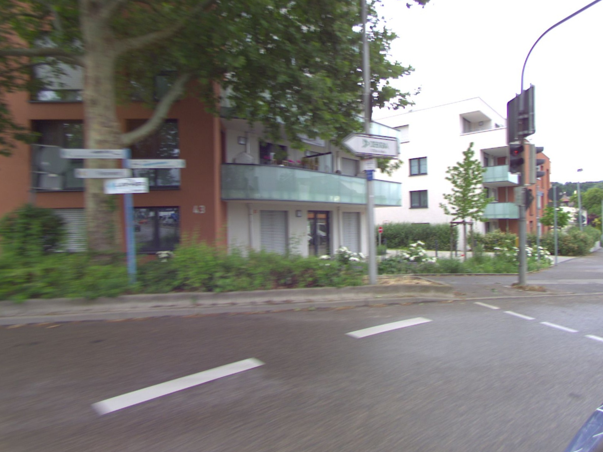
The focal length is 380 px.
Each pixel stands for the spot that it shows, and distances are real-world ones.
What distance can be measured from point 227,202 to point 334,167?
719cm

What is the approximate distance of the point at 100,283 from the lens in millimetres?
6006

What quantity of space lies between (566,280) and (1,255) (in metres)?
11.7

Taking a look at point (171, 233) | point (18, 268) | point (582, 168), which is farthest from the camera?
point (582, 168)

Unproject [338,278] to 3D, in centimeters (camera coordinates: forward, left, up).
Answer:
(736, -72, -97)

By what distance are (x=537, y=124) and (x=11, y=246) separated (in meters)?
10.2

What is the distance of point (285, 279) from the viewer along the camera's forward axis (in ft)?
23.0

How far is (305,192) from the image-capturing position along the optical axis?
15.4 meters

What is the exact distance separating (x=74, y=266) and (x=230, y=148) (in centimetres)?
960

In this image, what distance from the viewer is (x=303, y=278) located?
7.57 meters

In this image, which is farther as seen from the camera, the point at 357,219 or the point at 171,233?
the point at 357,219

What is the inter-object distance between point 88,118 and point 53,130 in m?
7.72

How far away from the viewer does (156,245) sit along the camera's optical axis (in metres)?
15.5

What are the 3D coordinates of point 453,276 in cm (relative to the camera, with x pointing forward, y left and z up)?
(990, -399, -127)

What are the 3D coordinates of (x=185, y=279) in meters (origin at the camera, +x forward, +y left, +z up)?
(6.93, 2.12, -0.94)

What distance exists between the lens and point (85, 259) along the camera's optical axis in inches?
264

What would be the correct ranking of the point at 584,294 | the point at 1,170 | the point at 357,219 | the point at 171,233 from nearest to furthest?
the point at 584,294
the point at 1,170
the point at 171,233
the point at 357,219

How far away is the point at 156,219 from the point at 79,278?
945 cm

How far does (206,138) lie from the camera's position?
12.8m

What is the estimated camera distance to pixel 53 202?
12.6 meters

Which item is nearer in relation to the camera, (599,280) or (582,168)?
(599,280)

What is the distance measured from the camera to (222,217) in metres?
14.0

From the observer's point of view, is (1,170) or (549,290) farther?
(1,170)
